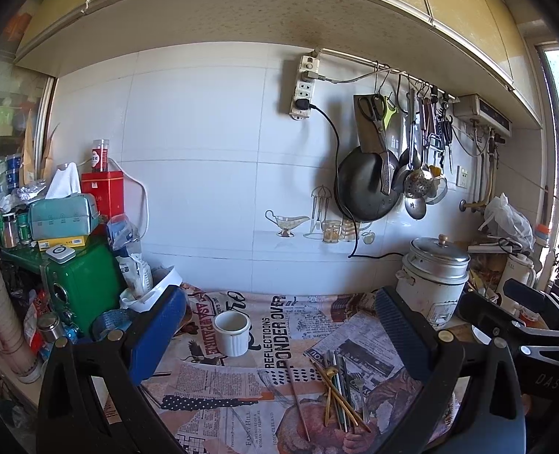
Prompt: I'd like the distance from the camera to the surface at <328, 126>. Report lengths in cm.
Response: About 61 centimeters

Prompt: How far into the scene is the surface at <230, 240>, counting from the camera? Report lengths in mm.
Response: About 667 millimeters

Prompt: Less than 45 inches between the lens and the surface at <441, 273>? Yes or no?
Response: Yes

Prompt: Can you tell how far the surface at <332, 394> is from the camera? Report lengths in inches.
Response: About 15 inches

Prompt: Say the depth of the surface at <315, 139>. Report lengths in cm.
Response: About 61 centimeters

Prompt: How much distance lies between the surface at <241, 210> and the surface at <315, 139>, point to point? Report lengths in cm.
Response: About 30 centimeters

